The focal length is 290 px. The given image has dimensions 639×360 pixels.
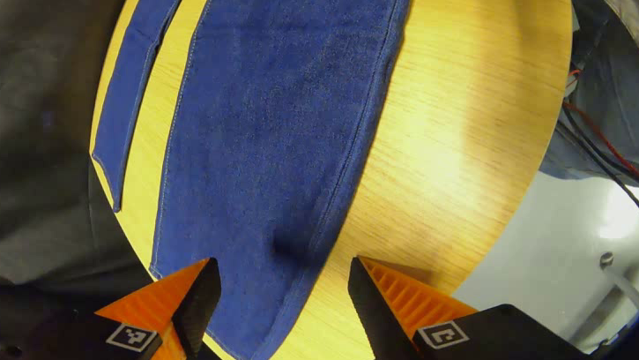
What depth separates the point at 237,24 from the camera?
0.598 feet

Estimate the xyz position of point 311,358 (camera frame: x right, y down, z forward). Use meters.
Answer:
(0.000, 0.152, 0.172)

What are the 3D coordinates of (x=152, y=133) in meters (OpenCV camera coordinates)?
(-0.194, -0.058, 0.284)

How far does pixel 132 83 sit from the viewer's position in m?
0.328

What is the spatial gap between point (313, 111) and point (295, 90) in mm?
20

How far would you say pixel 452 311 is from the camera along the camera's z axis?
85 mm

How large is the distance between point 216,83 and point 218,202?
0.108 metres

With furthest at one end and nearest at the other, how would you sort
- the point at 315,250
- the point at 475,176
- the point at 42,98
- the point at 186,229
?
the point at 42,98 → the point at 186,229 → the point at 315,250 → the point at 475,176

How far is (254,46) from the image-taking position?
6.86 inches

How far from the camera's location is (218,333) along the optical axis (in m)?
0.231

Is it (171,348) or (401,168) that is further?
(401,168)

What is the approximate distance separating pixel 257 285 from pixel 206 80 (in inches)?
7.48

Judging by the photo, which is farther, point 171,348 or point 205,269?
point 205,269

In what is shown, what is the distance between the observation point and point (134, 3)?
15.80 inches

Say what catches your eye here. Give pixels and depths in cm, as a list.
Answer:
- jeans (283,93): 16.3 cm
- wooden table (476,93): 10.7 cm

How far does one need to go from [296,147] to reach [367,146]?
44 millimetres

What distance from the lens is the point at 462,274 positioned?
0.116m

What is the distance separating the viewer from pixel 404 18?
0.386 ft
